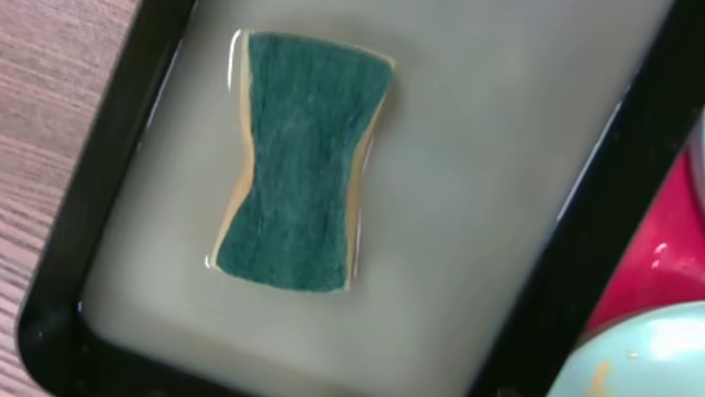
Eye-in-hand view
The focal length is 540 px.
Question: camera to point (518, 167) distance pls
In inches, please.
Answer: 8.9 inches

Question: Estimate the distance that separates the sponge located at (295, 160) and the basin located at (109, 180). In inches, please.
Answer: 2.8 inches

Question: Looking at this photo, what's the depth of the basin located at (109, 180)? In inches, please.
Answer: 7.7 inches

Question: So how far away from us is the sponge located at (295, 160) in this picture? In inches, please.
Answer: 7.3 inches

